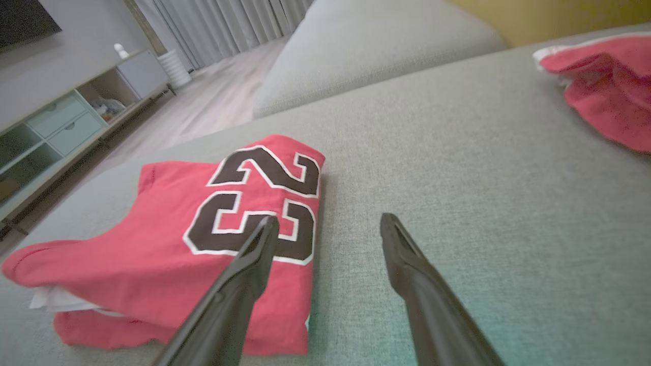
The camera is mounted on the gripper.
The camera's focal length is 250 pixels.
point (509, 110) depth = 0.202 m
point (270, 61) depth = 2.350 m
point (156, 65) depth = 2.478 m
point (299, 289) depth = 0.133 m
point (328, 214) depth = 0.184 m
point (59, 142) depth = 1.593 m
